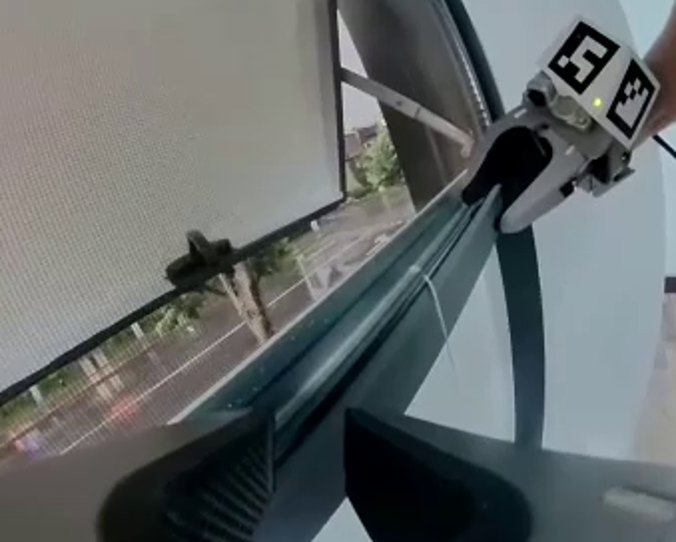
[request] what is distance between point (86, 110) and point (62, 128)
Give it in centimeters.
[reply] Just about 3.7 cm.
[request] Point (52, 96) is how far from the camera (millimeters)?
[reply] It's about 231 mm away.
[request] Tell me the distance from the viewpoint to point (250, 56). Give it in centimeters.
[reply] Its depth is about 43.0 cm.
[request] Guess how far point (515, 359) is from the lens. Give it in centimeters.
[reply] That's 70.1 cm.
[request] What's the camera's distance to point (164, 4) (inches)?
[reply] Somewhere near 11.4 in.
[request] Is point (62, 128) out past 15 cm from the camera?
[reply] Yep
